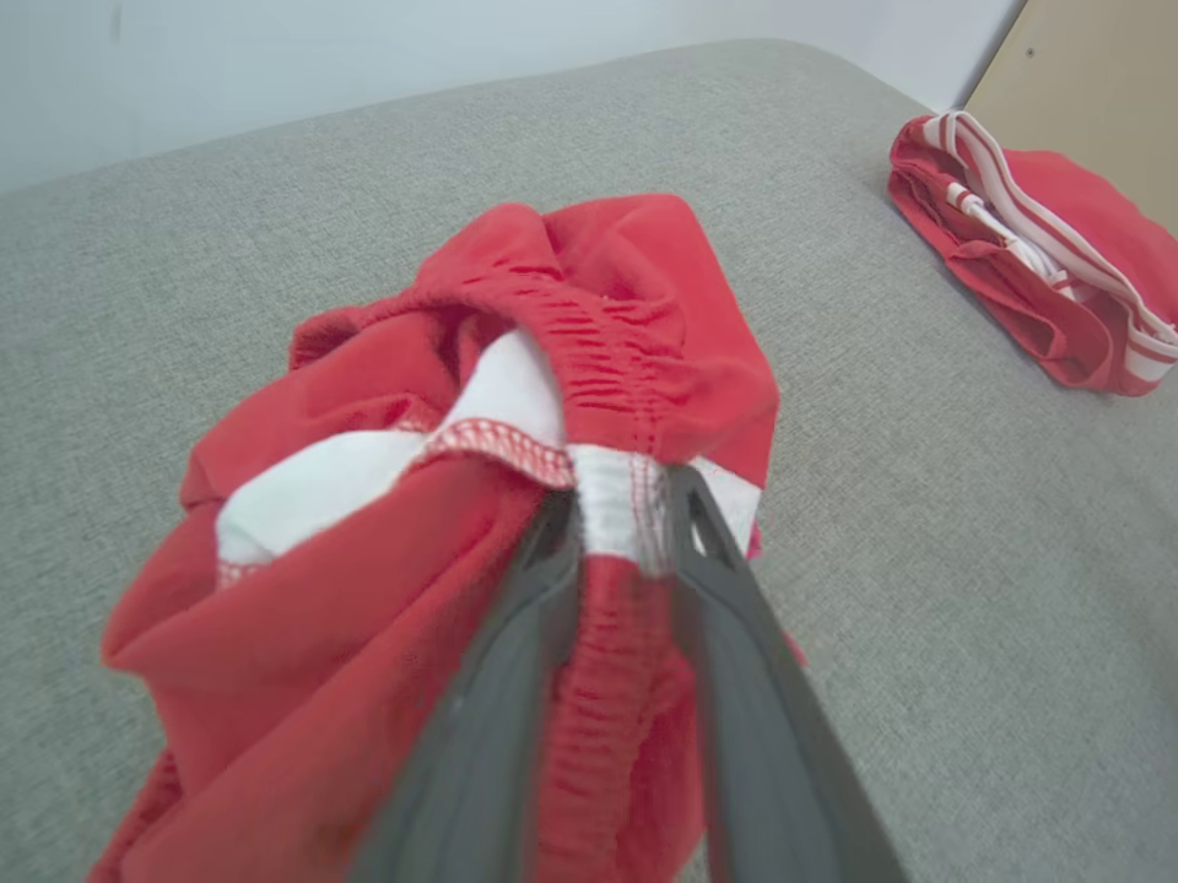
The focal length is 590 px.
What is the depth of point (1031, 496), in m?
0.23
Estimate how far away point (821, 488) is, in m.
0.20
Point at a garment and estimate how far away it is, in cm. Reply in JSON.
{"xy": [1077, 271], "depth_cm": 26.9}
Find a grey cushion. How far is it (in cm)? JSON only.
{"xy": [1028, 572], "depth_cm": 20.6}
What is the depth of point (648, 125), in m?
0.32
